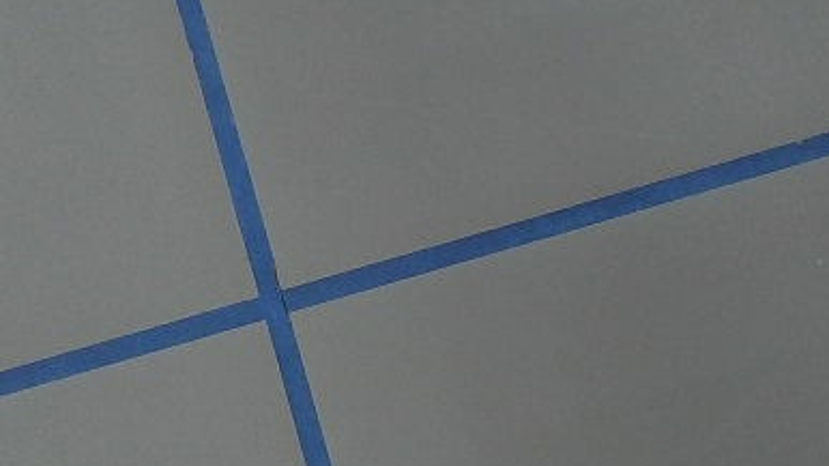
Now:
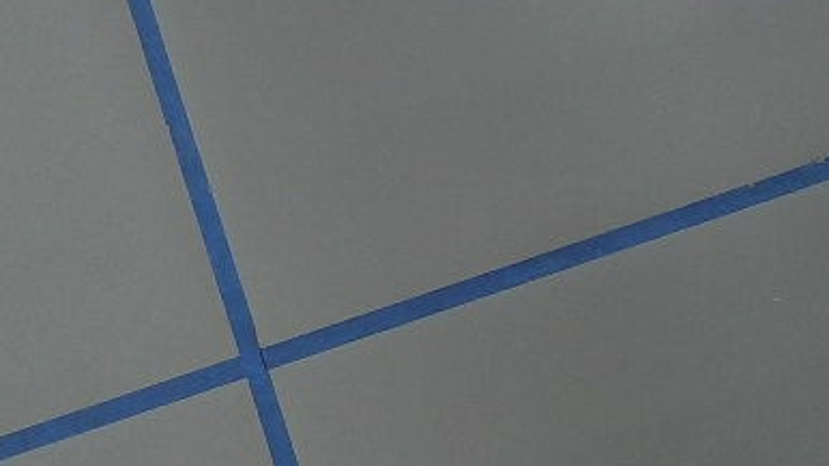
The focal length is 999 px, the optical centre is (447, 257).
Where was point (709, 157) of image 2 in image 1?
[756, 112]
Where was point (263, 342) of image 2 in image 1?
[284, 284]
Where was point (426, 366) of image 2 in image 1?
[453, 315]
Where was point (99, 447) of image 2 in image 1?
[109, 386]
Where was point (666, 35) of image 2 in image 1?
out of view
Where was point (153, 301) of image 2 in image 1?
[170, 236]
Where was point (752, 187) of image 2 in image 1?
[799, 145]
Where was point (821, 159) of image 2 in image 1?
out of view
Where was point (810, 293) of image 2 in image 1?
out of view
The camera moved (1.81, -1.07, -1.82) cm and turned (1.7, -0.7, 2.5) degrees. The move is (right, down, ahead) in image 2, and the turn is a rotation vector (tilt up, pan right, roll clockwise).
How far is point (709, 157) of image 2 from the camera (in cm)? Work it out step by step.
Same point in image 1: (756, 112)
Lens distortion: small
Without the rotation = (756, 112) rotated by (-1.7, 0.7, -2.5) degrees = (762, 128)
Disparity in x = 762 - 709 = 53 px
Pixels from centre = 762 - 447 = 315 px
Depth = (focal length * move right - pixels from centre * move ahead) / disparity = (999 * 1.81 - 315 * (-1.82)) / 53 = (1808.19 - (-573.3)) / 53 = 2381.49 / 53 = 44.9 cm
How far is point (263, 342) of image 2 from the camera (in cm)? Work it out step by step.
Same point in image 1: (284, 284)
Lens distortion: small
Without the rotation = (284, 284) rotated by (-1.7, 0.7, -2.5) degrees = (298, 320)
Disparity in x = 298 - 263 = 35 px
Pixels from centre = 298 - 447 = -149 px
Depth = (focal length * move right - pixels from centre * move ahead) / disparity = (999 * 1.81 - (-149) * (-1.82)) / 35 = (1808.19 - 271.18) / 35 = 1537.01 / 35 = 43.9 cm
